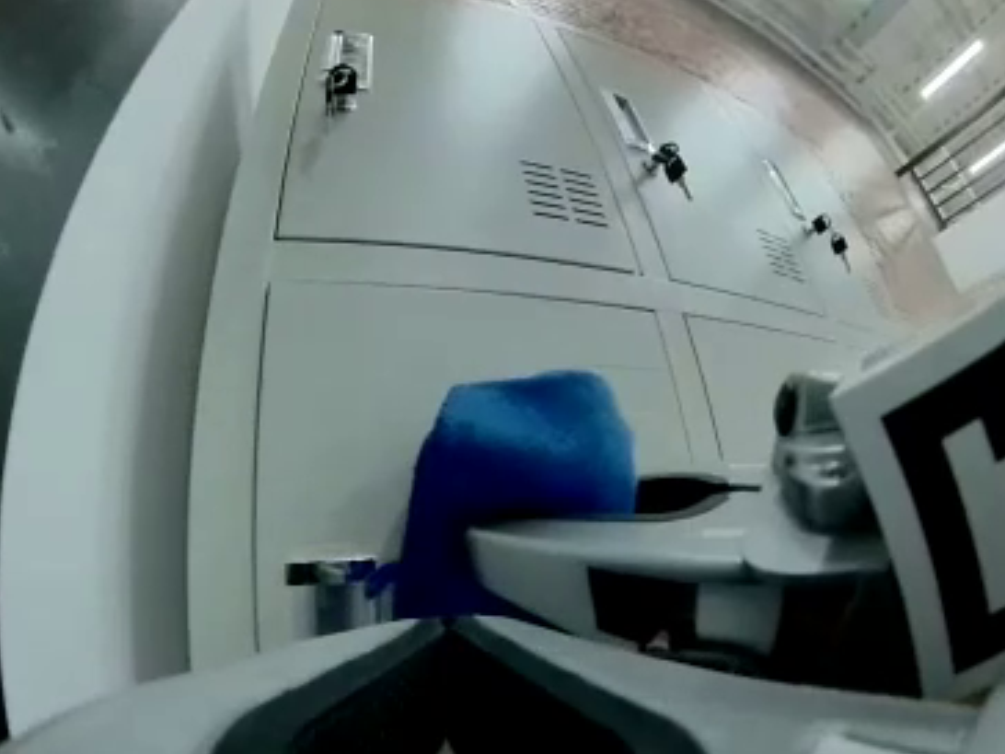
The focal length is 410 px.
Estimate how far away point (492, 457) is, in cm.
14.2
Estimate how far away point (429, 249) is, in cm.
24.7
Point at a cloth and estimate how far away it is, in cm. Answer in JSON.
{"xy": [531, 448], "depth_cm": 14.2}
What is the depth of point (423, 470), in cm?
15.4
